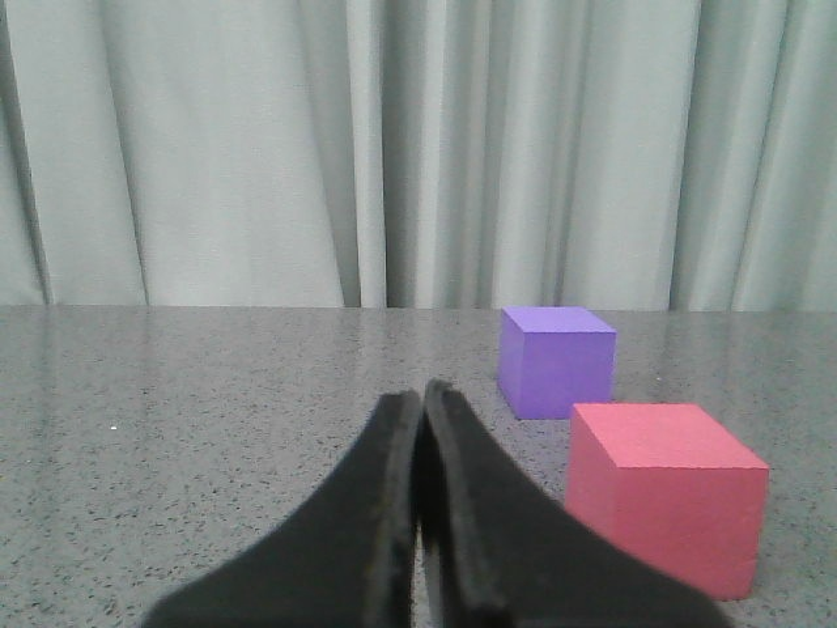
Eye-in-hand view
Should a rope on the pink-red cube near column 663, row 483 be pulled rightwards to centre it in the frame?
no
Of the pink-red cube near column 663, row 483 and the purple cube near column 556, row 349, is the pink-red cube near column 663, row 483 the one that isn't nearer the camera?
no
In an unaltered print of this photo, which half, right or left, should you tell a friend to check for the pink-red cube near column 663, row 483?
right
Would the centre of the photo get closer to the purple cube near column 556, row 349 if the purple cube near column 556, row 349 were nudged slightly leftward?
yes
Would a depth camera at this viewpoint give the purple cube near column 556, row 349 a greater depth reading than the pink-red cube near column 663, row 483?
yes
